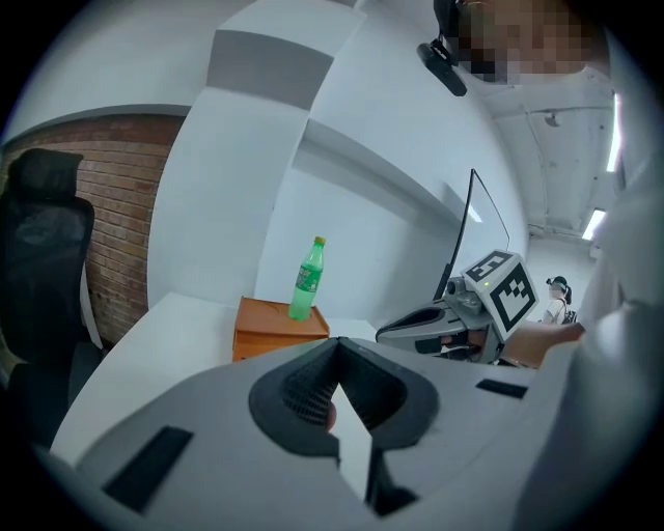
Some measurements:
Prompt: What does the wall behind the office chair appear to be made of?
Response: The wall behind the chair appears to be made of brick.

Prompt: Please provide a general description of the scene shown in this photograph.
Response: The photograph shows an indoor room with pale walls, viewed through a wide-angle lens from behind a gripper with dark, ridged jaws. A green bottle stands on an orange-brown object on a white surface, with a black office chair to the left. On the right are a second device bearing black-and-white square markers, a person close to the camera and another person in the background.

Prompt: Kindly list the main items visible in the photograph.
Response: Bottle, orange-brown box-like object, office chair, screen, gripper devices, white table

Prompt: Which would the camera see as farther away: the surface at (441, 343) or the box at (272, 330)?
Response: The box at (272, 330)

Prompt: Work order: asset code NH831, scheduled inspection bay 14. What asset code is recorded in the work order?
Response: NH831

